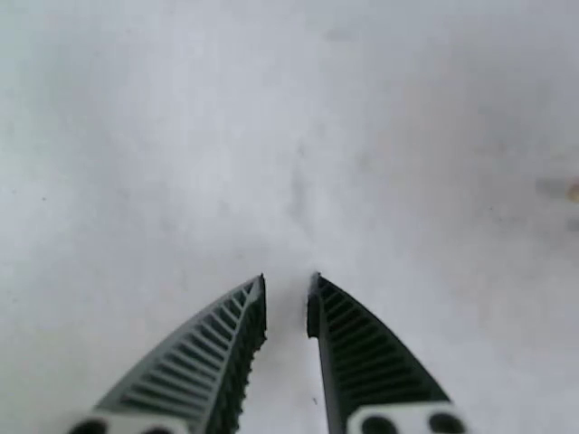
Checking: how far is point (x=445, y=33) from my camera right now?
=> 0.124 m
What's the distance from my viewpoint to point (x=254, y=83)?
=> 0.135 m
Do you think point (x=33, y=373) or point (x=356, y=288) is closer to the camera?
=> point (x=356, y=288)
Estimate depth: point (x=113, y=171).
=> 0.145 m
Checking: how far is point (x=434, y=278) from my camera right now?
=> 0.125 m
